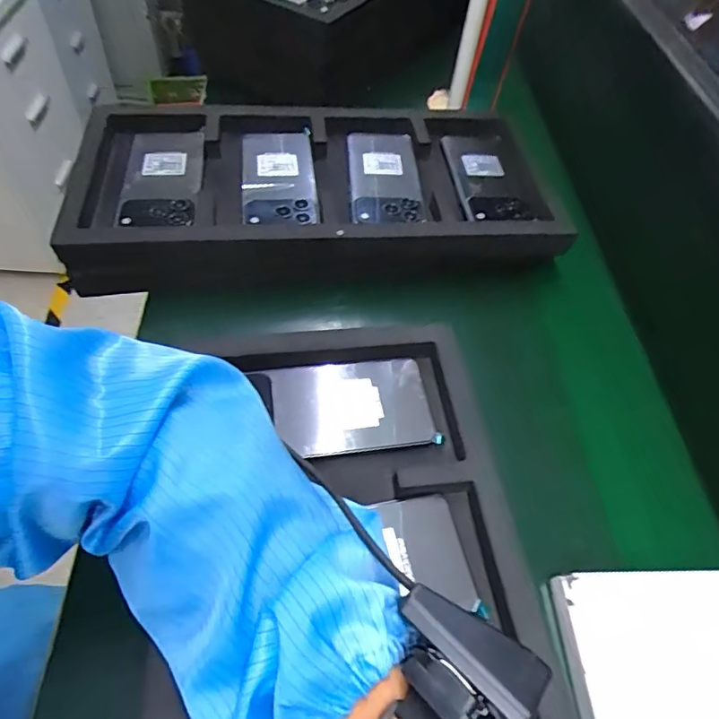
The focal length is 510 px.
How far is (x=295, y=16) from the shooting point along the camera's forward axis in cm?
79.8

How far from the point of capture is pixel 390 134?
0.637 meters

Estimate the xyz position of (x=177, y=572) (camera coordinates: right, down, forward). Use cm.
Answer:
(-8.3, 9.7, 23.0)

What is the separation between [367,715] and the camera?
0.711 feet

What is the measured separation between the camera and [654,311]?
70.3 centimetres

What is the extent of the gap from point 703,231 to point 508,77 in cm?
33.9

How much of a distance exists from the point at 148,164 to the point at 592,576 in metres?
0.566

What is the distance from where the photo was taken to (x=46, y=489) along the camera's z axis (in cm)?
21.2

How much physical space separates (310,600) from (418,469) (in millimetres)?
134

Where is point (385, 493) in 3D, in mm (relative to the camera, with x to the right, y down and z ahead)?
(18, 89, 336)

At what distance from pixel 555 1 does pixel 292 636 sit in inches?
30.25

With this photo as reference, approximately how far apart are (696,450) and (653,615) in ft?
1.516

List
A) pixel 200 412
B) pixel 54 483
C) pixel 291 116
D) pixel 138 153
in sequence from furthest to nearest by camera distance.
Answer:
pixel 291 116 > pixel 138 153 > pixel 200 412 > pixel 54 483

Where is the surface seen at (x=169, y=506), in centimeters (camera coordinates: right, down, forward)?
(-8.3, 6.4, 22.3)

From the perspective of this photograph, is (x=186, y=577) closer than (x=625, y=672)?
Yes

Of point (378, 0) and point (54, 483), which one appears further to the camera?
point (378, 0)

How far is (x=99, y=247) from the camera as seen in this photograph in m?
0.447

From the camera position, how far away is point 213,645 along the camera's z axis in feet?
0.756

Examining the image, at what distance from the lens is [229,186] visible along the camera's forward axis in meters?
0.529

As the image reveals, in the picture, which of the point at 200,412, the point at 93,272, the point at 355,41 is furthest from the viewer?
the point at 355,41

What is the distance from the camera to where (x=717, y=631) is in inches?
13.27

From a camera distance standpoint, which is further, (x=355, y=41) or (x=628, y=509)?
(x=355, y=41)

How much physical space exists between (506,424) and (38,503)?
319 mm
